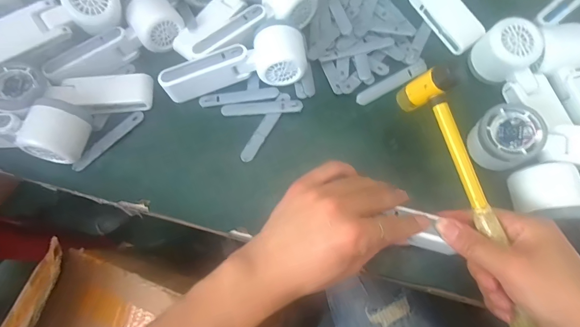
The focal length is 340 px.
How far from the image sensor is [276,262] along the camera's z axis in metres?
0.268

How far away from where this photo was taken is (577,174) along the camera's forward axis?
31.3 cm

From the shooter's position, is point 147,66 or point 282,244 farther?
point 147,66

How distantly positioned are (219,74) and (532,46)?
0.341 m

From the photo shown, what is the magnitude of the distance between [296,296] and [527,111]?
0.278 metres

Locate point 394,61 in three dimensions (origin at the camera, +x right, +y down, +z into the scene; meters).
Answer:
(0.127, -0.124, 0.412)

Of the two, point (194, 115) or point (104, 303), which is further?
point (104, 303)

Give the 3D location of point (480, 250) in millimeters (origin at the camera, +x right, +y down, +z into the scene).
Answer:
(154, 70, 272)

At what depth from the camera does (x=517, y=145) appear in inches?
12.68

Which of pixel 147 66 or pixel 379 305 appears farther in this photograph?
pixel 147 66

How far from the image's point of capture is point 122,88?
393 millimetres

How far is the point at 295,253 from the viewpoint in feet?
0.864

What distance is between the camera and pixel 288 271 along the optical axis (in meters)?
0.265

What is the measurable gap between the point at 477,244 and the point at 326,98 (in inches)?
8.68

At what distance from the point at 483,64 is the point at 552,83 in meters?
0.073

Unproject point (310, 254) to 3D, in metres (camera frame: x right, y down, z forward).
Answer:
(0.015, 0.069, 0.259)

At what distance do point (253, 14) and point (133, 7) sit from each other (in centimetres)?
14.2

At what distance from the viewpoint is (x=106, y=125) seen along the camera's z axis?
0.401 m

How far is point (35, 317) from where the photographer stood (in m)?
0.449

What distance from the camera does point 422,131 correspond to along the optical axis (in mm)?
375

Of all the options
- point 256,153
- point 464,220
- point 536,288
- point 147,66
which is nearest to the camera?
point 536,288

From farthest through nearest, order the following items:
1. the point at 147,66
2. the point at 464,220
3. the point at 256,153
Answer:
the point at 147,66, the point at 256,153, the point at 464,220

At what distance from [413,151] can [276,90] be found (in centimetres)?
17.3
